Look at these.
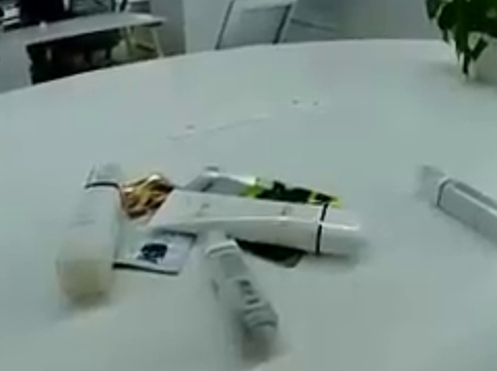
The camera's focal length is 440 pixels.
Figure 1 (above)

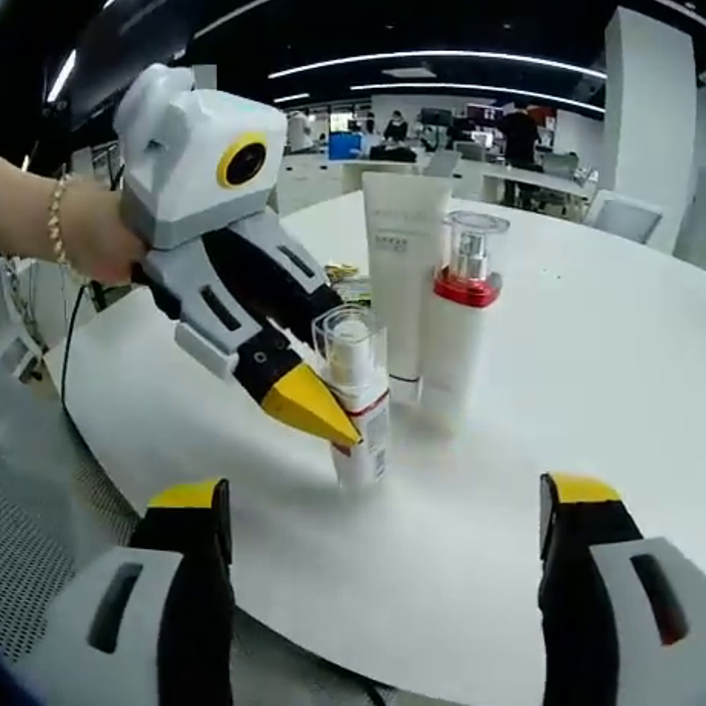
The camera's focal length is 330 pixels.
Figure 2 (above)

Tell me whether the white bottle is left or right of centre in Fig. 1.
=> left
